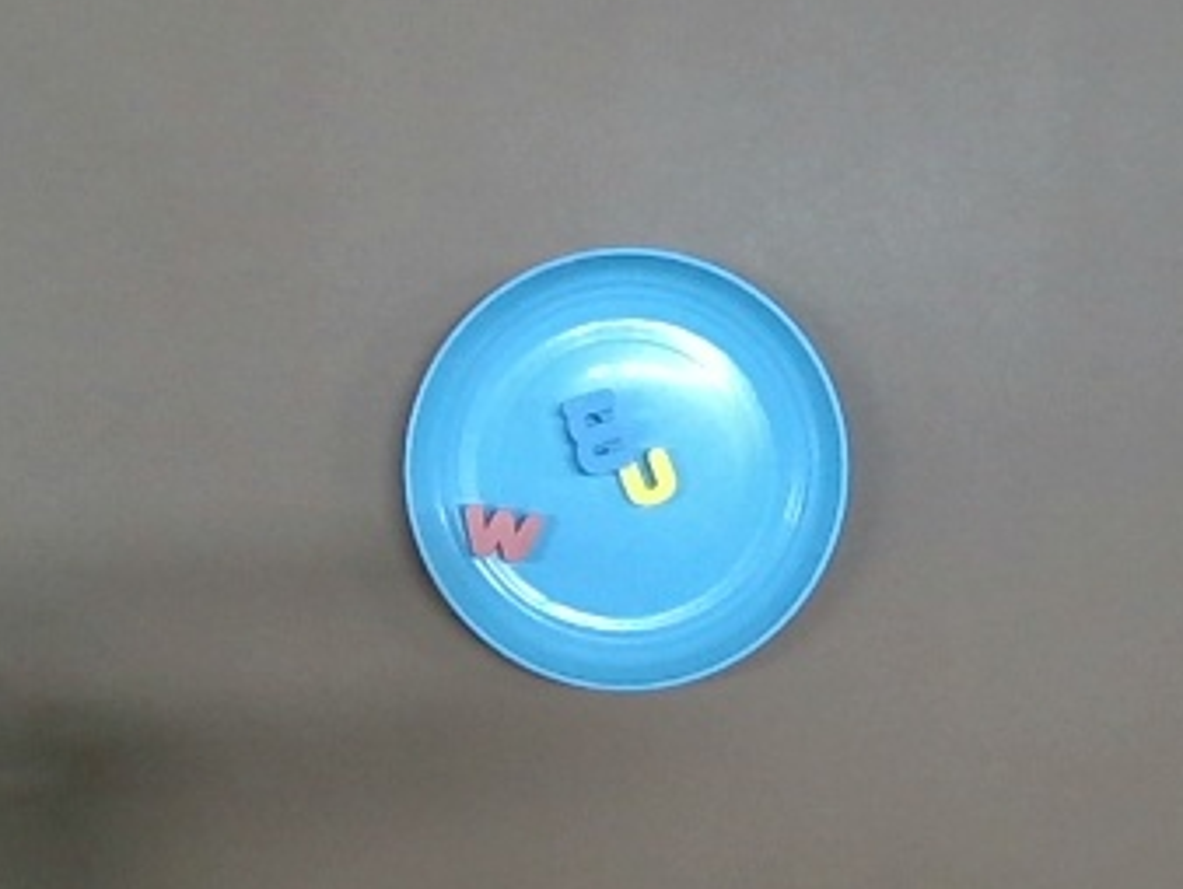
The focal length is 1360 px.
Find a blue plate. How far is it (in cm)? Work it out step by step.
Location: (624, 449)
Opposite edges: (407, 469), (845, 469)
Apparent size = 845 - 407 = 438 px
Actual size ~ 19.5 cm
Depth = focal length * actual size / apparent size = 1360 * 19.5 / 438 = 60.5 cm
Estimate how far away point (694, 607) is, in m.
0.625
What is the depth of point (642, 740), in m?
0.637
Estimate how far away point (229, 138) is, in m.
0.609
